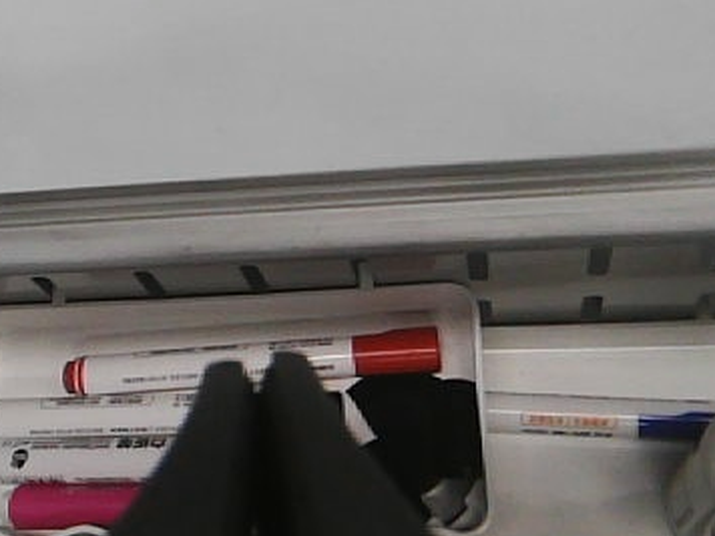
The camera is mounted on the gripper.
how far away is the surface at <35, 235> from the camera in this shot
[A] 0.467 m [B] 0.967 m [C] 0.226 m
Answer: [C] 0.226 m
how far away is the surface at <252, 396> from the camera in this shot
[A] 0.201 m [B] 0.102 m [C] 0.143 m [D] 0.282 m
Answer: [B] 0.102 m
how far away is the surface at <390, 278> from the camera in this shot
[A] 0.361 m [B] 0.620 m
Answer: [A] 0.361 m
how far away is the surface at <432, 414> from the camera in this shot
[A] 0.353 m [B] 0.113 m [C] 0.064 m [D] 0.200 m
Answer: [A] 0.353 m
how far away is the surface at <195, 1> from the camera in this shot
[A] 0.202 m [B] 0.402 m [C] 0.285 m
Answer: [A] 0.202 m
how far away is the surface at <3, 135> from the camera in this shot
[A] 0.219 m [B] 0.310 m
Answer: [A] 0.219 m
